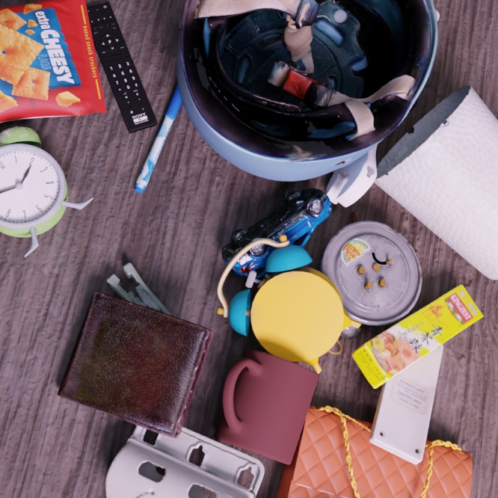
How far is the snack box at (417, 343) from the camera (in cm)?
67.3
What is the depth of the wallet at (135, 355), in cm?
60.5
